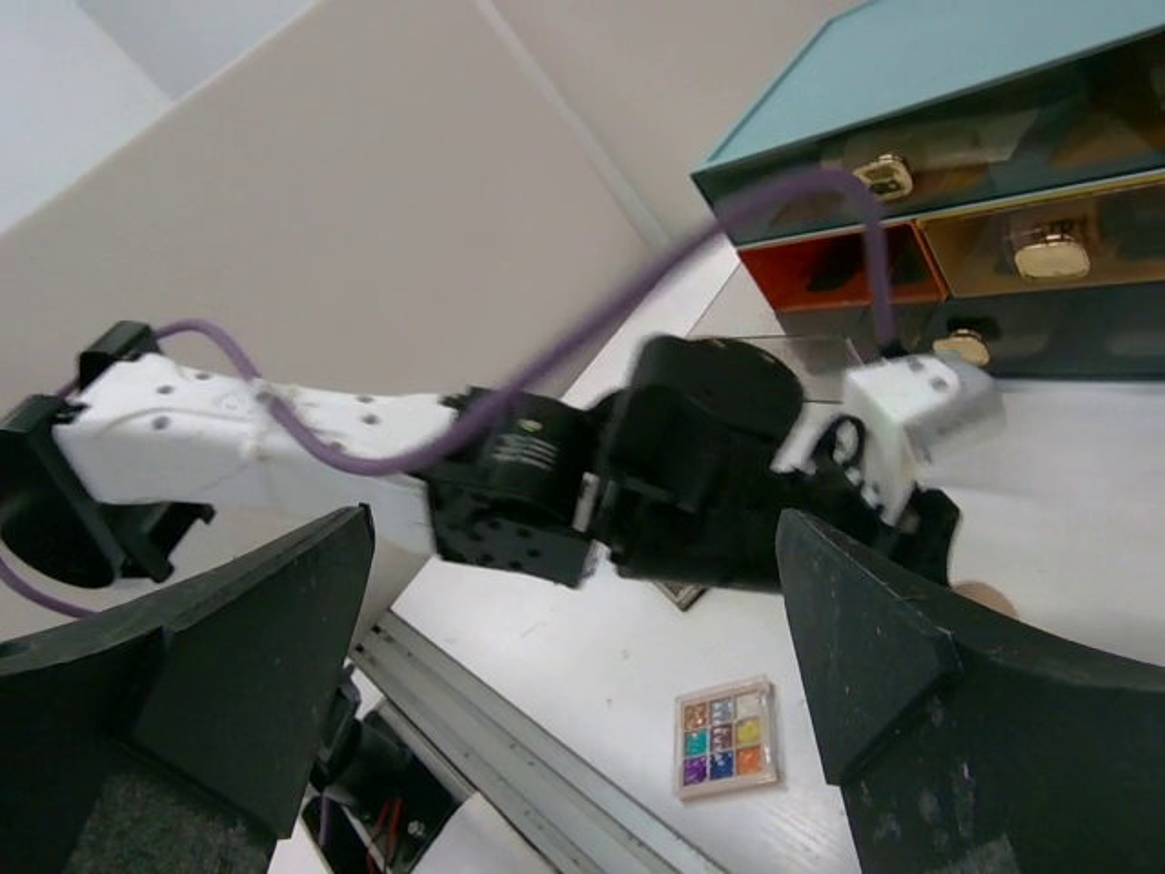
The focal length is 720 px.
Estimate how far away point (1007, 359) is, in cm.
52.4
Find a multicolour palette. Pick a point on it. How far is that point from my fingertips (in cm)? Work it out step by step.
Where the fingertips would meet: at (570, 524), depth ≈ 14.9 cm
Multicolour palette: at (725, 747), depth ≈ 46.2 cm
Forward = object depth − fingertip depth = 46.2 − 14.9 = 31.3 cm
Right of the fingertips ≈ 8.8 cm
Down from the fingertips ≈ 18.6 cm
Distance = √(forward² + right² + down²) = √(31.3² + 8.8² + 18.6²) = 37.5 cm
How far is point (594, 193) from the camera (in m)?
1.084
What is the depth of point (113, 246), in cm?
72.2
